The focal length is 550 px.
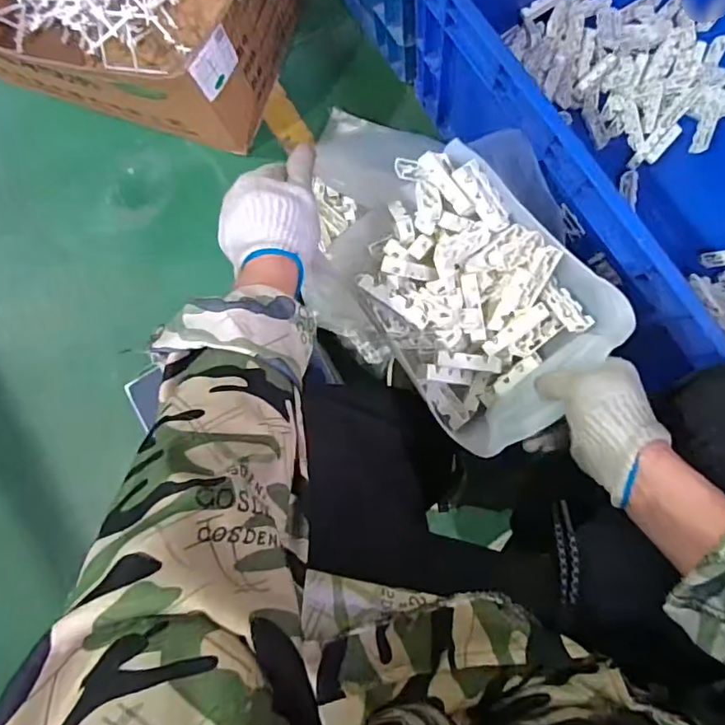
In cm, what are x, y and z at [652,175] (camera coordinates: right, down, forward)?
(47.7, -31.0, 85.3)

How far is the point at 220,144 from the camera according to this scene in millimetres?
906

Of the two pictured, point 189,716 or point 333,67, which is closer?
point 189,716

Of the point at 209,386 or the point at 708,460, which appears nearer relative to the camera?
the point at 209,386

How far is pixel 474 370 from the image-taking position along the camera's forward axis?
0.566 m

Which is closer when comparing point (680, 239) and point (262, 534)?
point (262, 534)

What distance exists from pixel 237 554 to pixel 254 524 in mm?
17

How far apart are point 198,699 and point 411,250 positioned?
1.368 ft

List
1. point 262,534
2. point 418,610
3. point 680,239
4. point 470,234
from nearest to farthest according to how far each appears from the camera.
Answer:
1. point 262,534
2. point 418,610
3. point 470,234
4. point 680,239

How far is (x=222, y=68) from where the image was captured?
29.59 inches

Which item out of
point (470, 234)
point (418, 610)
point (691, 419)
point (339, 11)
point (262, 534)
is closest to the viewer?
point (262, 534)

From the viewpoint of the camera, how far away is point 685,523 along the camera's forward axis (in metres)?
0.398

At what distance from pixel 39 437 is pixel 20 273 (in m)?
0.315

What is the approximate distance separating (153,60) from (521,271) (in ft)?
2.746

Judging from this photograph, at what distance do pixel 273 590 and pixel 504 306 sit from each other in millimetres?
379

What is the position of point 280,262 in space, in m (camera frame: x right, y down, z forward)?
(-0.068, -0.087, 0.456)

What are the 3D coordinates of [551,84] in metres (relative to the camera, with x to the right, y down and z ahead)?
(0.308, -0.452, 0.833)

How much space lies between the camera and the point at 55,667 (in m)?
0.239

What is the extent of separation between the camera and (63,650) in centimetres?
23.9

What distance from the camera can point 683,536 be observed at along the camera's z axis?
0.401m

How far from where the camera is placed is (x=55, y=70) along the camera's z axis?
0.806 metres

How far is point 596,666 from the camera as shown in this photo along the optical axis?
42.9cm

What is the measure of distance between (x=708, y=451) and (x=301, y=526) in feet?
1.106
